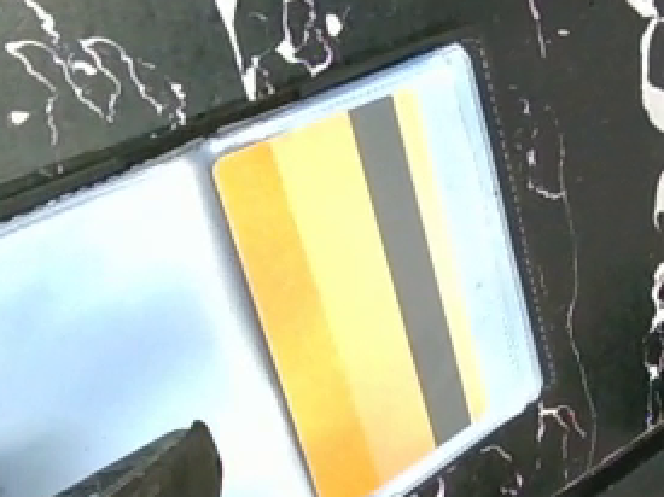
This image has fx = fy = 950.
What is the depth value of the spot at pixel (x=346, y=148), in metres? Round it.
0.21 m.
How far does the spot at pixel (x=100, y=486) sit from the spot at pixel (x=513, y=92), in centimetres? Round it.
17 cm.
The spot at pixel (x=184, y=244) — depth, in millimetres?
188 mm.
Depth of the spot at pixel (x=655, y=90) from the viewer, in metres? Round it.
0.29 m.
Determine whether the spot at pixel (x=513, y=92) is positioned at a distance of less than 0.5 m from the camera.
Yes.
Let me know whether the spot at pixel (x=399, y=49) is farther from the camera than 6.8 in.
Yes.
